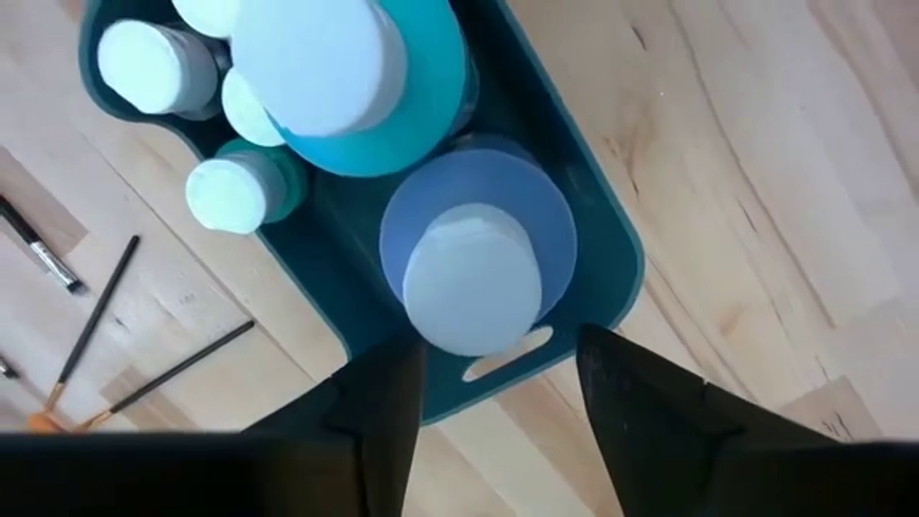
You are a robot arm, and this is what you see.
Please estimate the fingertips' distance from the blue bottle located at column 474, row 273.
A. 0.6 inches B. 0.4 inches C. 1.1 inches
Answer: C. 1.1 inches
